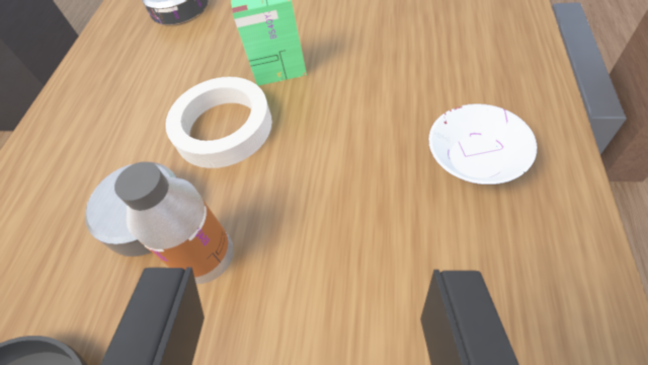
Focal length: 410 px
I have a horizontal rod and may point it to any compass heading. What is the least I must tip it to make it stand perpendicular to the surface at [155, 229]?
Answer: 30 degrees
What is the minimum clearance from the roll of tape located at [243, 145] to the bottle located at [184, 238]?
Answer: 7 cm
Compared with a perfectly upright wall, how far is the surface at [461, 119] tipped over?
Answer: 40 degrees
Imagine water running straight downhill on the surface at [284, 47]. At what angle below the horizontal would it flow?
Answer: 90 degrees
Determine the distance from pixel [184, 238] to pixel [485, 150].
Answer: 27 cm
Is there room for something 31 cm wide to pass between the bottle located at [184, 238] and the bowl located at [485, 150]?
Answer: No
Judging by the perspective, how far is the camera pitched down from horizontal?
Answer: 55 degrees
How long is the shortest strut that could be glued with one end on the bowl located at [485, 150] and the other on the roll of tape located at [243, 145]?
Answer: 16 cm
